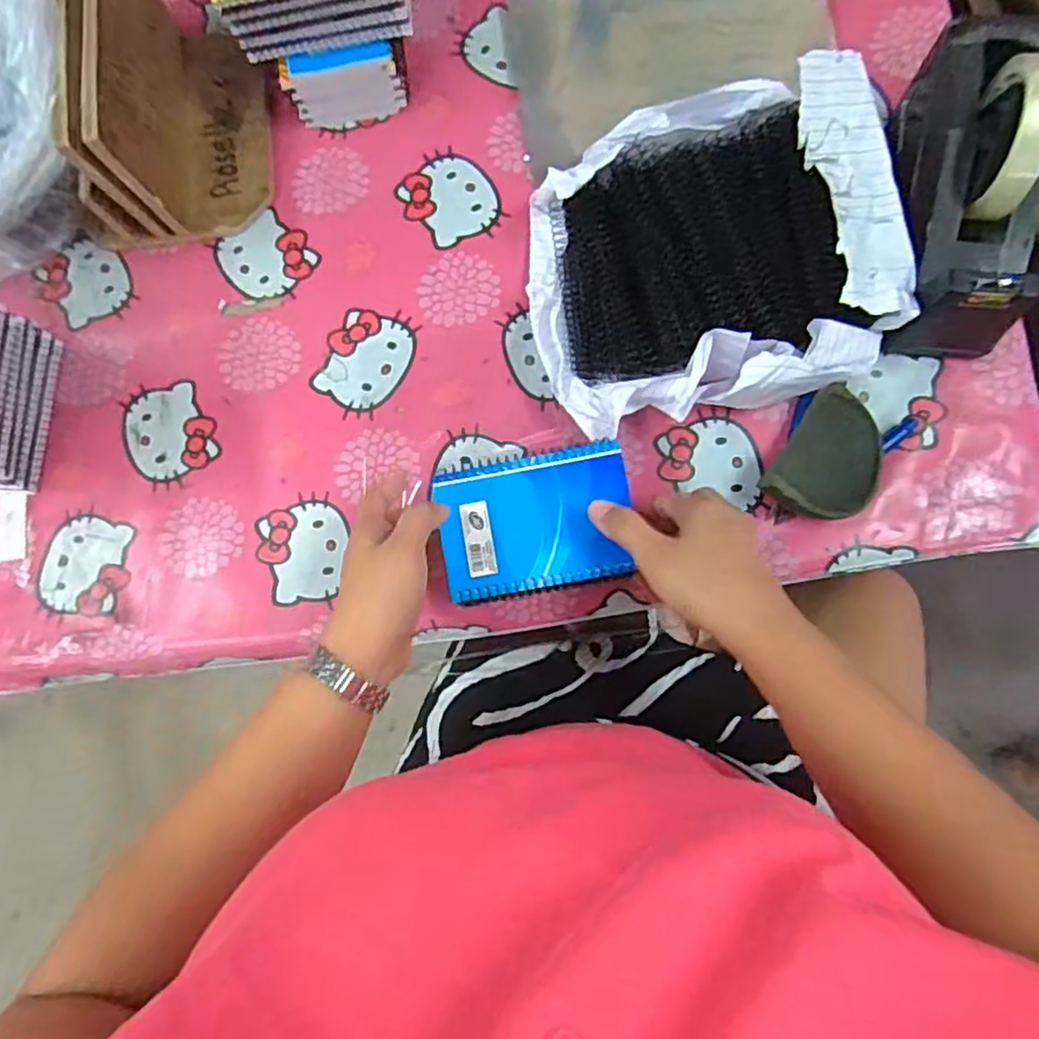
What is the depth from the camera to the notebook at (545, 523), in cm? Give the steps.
Edges: (439, 540), (630, 503)
True size parallel to the image plane ≈ 13.3 cm
Size in pixels = sqrt((630 - 439)^2 + (540 - 503)^2) = 195 px
Focal length ≈ 670 px
Depth = focal length * true size / size in pixels = 670 * 13.3 / 195 = 45.7 cm
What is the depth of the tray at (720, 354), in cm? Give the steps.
Edges: (530, 320), (901, 201)
True size parallel to the image plane ≈ 27.7 cm
Size in pixels = sqrt((901 - 530)^2 + (320 - 201)^2) = 390 px
Depth = focal length * true size / size in pixels = 670 * 27.7 / 390 = 47.6 cm
